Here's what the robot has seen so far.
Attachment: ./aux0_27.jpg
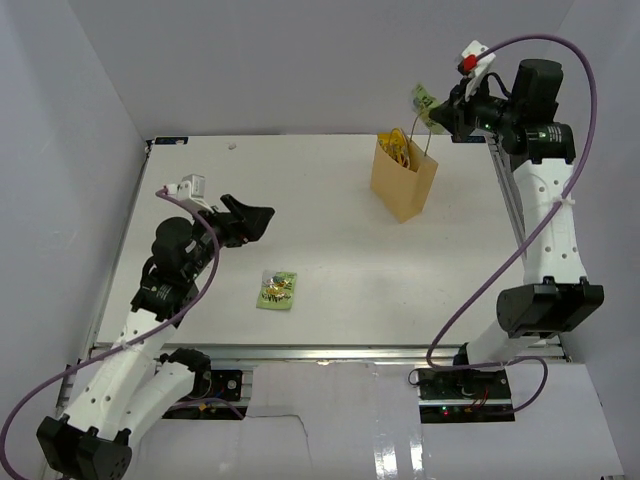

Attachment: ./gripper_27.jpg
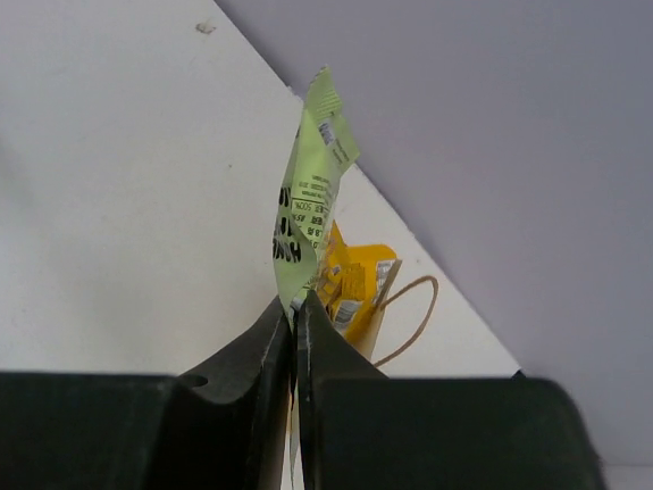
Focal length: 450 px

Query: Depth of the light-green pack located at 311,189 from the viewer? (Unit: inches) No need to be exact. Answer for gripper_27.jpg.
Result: Its depth is about 4 inches.
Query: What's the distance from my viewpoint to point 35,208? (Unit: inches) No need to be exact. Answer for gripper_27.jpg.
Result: That's 21 inches.
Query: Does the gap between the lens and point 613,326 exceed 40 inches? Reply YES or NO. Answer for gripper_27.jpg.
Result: NO
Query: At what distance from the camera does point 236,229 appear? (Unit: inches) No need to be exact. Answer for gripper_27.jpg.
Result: Roughly 24 inches from the viewpoint.
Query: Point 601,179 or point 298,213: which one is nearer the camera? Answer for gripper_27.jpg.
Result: Point 298,213, by the look of it.
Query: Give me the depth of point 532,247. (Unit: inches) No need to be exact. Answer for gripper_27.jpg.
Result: It's roughly 21 inches from the lens.
